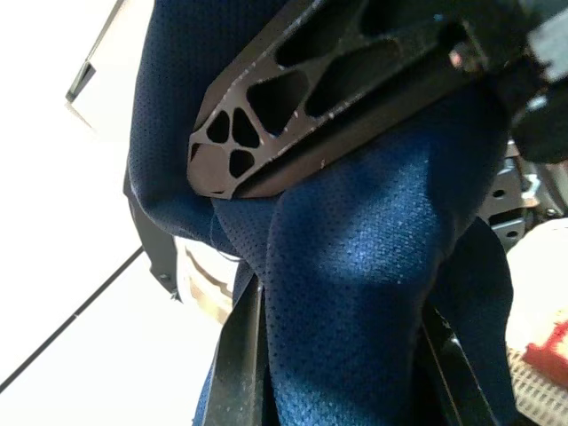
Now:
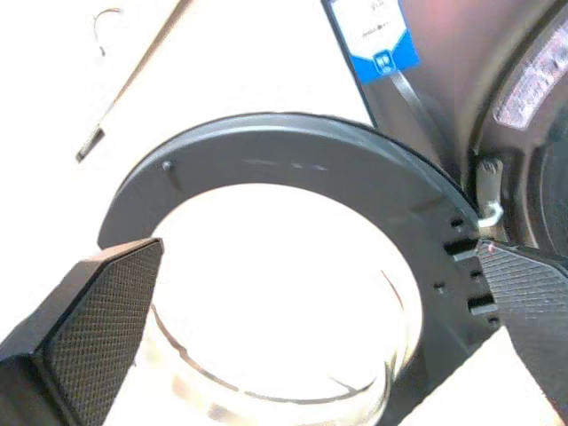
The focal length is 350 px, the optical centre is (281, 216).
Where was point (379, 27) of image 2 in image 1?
out of view
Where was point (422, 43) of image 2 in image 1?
out of view
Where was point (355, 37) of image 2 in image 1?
out of view
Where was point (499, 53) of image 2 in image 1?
out of view
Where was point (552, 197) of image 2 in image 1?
out of view
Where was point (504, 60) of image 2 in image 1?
out of view
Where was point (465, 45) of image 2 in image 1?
out of view
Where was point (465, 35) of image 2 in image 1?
out of view
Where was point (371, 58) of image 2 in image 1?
out of view
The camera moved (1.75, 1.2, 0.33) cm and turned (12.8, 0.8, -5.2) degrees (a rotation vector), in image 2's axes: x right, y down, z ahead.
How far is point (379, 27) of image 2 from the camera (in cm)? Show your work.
In image 1: out of view, so can't triangulate
Depth ≈ 27.4 cm
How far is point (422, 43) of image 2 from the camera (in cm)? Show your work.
In image 1: out of view, so can't triangulate
Depth ≈ 26.3 cm
